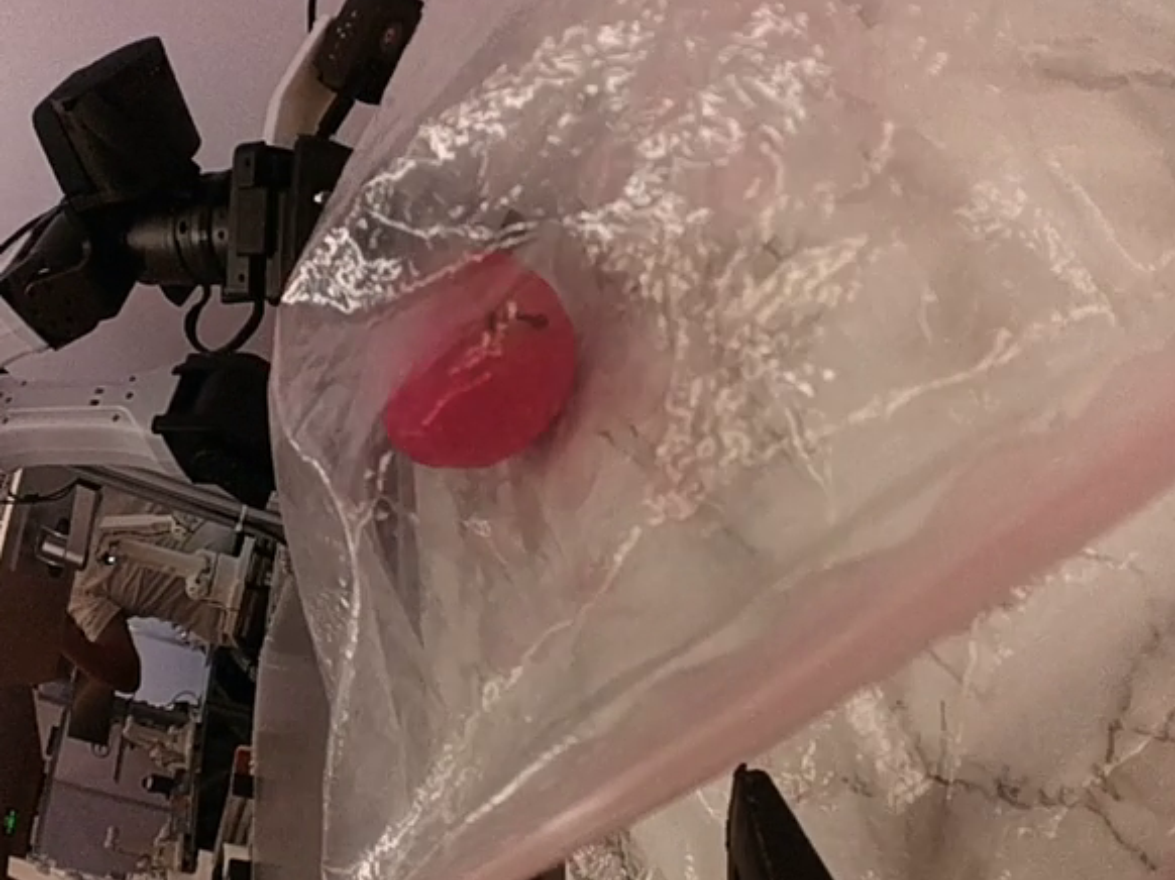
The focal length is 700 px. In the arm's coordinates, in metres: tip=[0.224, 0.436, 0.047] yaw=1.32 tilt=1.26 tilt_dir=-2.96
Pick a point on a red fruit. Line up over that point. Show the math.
Red fruit: at (481, 398)
Going straight down, the gripper lands at: (807, 812)
Gap right in the image ≈ -0.067 m
Gap up in the image ≈ 0.118 m
Image right, in the arm's axes = (cos(yaw), sin(yaw)) = (cos(1.32), sin(1.32)) = (0.248, 0.969)
Image up, in the arm's axes = (-sin(yaw), cos(yaw)) = (-0.969, 0.248)
Move = gap right * image right + gap up * image up = -0.067 * (0.248, 0.969) + 0.118 * (-0.969, 0.248) = (-0.131, -0.036) m
New position = tip + move = (0.224, 0.436) + (-0.131, -0.036) = (0.093, 0.400) m
Length of the move = sqrt((-0.131)^2 + (-0.036)^2) = 0.136 m
Already lined up (within 0.02 m)? 0.136 >= 0.02, so no
